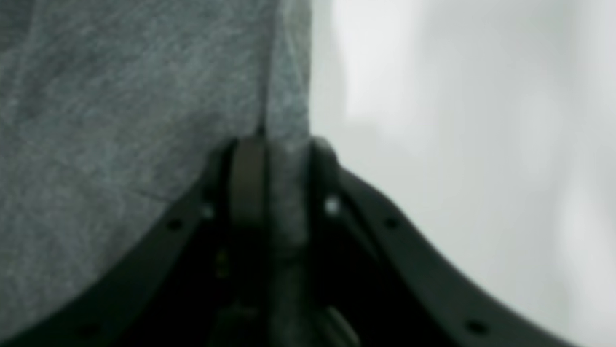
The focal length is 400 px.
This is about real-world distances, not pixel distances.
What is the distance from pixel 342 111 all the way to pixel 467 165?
0.153 ft

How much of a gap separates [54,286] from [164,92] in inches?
2.77

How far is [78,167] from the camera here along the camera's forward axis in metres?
0.125

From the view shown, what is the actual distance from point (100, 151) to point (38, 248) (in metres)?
0.037

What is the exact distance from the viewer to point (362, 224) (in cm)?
8.3

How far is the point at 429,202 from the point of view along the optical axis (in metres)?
0.133

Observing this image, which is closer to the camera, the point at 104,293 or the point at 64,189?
the point at 104,293

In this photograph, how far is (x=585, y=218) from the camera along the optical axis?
0.121 metres

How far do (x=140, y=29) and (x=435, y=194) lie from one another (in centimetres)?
11.3

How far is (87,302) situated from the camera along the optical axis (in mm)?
60

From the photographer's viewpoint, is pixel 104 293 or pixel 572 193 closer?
pixel 104 293

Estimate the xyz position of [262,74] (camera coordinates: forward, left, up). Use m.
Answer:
(0.123, 0.014, 0.030)

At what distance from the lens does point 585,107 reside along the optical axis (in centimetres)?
12.7

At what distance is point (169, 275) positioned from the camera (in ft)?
0.222

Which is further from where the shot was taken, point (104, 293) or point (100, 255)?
point (100, 255)

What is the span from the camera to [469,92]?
0.449 ft

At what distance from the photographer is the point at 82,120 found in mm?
129

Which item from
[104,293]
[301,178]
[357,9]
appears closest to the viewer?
[104,293]

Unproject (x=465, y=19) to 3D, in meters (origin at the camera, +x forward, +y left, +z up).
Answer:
(0.142, -0.054, 0.053)

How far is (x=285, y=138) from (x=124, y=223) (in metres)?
0.056

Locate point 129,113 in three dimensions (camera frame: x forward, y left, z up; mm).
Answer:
(127, 58, 19)

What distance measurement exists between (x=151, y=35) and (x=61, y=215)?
0.066 meters

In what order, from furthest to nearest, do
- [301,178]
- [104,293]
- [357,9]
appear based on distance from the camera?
1. [357,9]
2. [301,178]
3. [104,293]
